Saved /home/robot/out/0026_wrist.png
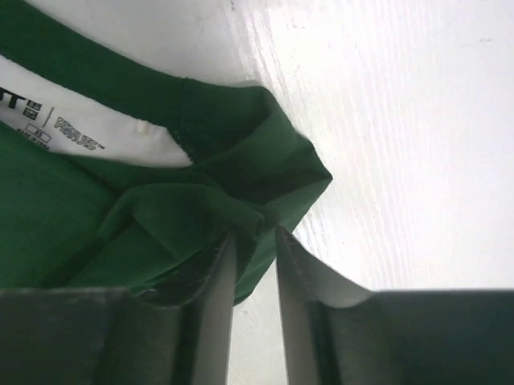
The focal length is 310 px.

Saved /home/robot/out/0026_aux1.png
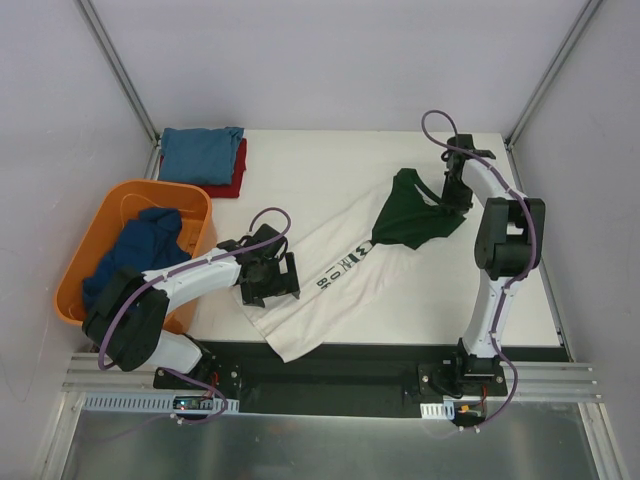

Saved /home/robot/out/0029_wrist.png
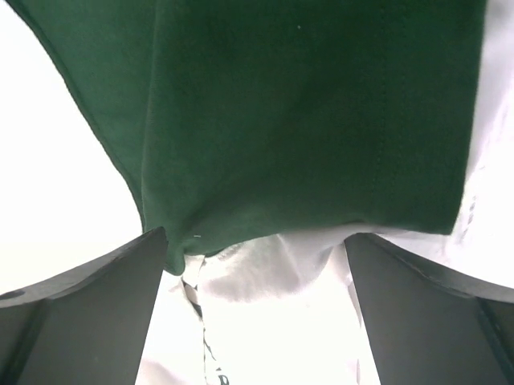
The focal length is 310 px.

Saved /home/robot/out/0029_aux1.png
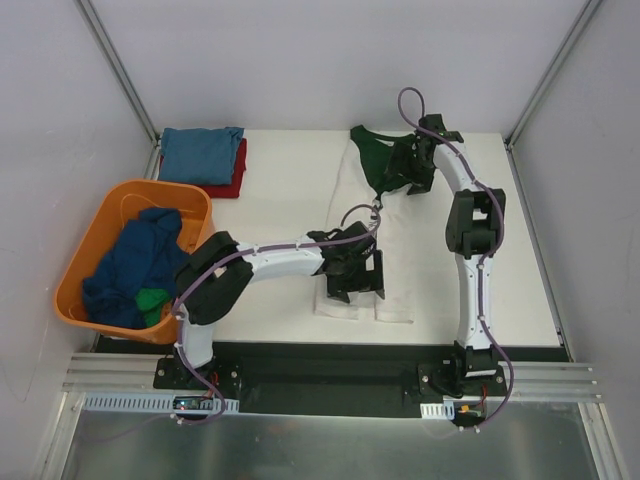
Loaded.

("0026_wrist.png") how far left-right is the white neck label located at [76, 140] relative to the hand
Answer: 8.3 centimetres left
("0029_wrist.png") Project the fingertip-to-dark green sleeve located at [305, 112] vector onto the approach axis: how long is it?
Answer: 1.7 centimetres
